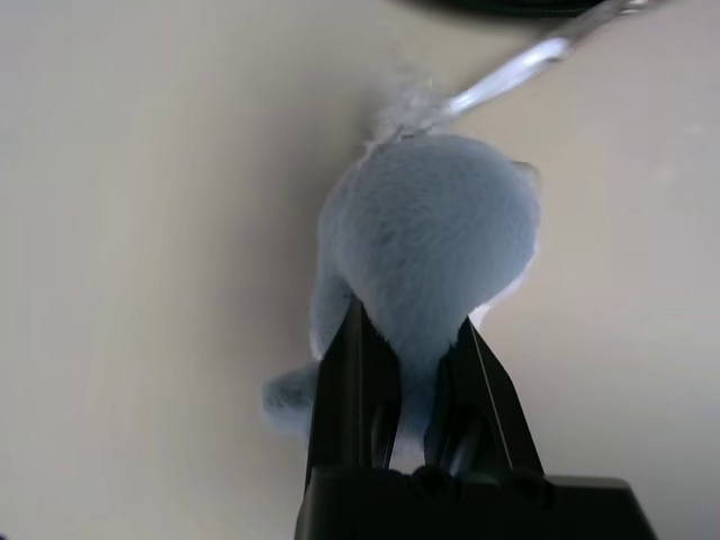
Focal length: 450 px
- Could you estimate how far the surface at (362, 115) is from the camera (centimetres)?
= 14.7
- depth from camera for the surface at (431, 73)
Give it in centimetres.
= 14.6
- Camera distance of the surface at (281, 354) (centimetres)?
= 16.0
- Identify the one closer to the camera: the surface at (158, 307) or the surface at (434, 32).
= surface at (434, 32)
